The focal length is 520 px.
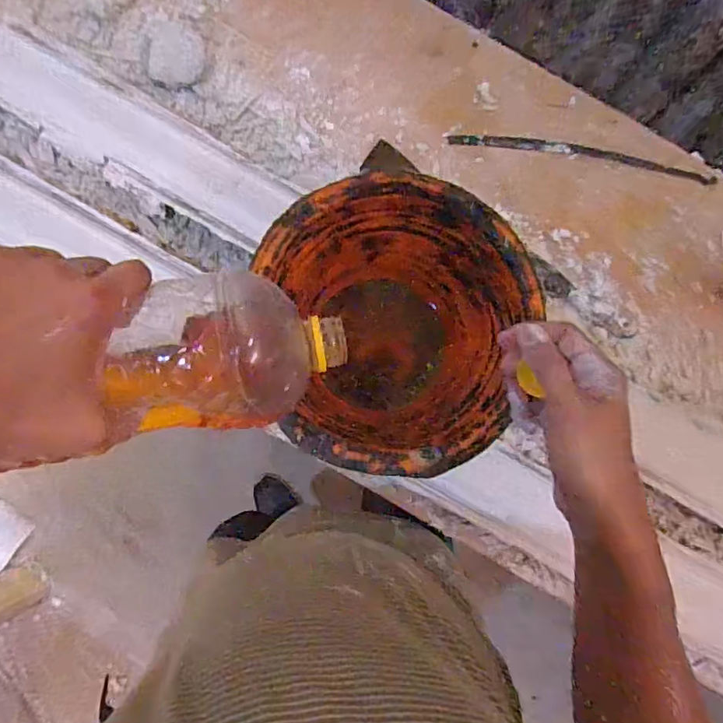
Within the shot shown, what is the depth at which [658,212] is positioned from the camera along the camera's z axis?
0.676 metres

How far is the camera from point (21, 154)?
0.631 metres

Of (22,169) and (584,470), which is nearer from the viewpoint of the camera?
(584,470)

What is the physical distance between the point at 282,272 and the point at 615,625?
366mm

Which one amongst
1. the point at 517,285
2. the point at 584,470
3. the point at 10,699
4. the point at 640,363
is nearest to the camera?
the point at 584,470

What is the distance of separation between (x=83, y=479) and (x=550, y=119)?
1426mm

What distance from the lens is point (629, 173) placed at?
684 mm

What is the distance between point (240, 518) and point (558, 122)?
0.786 metres

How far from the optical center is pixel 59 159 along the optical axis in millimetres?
631

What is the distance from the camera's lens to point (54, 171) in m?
0.632

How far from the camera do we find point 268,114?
26.61 inches

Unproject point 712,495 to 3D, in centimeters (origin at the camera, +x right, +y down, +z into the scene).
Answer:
(43.1, 16.5, 62.6)

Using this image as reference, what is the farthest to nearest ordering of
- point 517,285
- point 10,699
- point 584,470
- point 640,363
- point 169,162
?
point 10,699, point 640,363, point 169,162, point 517,285, point 584,470

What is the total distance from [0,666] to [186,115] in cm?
154.6

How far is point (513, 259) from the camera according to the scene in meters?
0.458

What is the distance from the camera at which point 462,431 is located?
1.443 ft

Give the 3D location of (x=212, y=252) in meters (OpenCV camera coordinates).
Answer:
(-0.185, -0.135, 0.649)

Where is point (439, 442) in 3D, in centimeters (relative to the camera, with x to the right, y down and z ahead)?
(6.6, 6.9, 43.8)

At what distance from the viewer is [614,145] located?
0.683 metres

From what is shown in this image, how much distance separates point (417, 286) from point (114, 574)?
138.8cm

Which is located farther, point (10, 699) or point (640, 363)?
point (10, 699)

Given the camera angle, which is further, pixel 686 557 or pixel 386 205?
pixel 686 557

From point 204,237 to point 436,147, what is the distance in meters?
0.322
